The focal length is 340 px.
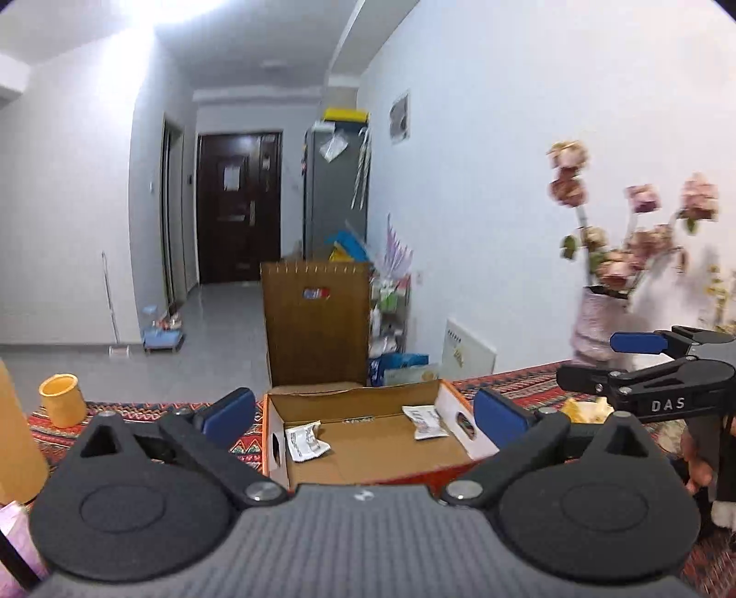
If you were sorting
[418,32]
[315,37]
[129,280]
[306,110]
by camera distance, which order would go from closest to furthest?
[418,32] → [129,280] → [315,37] → [306,110]

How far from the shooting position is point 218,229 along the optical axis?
14.045ft

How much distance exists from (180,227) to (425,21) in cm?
337.5

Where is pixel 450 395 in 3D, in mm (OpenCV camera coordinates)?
(152, 160, 590)

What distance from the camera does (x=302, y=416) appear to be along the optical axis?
1.894ft

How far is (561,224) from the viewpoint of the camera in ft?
2.980

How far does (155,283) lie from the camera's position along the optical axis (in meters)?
2.752

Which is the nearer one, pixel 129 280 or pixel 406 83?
pixel 406 83

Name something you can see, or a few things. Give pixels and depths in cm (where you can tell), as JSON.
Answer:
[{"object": "crumpled white printed snack packet", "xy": [306, 443], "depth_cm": 51.5}, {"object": "red zigzag-patterned tablecloth", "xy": [138, 414]}, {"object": "yellow cup", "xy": [62, 400]}, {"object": "brown high-backed chair", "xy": [318, 322], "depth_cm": 122.0}, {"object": "open orange-sided cardboard box", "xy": [465, 426]}]

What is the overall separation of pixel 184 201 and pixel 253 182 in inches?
39.31

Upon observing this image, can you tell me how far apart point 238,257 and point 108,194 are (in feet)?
8.208

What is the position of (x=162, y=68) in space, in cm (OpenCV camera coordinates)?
(-187.0, -219.0, 217.3)

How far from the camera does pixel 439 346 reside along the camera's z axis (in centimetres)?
177.9

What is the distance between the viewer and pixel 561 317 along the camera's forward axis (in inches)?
36.90

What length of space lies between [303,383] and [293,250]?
3649 millimetres

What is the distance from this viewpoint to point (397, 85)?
6.851 ft

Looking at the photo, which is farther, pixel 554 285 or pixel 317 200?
pixel 317 200

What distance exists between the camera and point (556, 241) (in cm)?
93.8
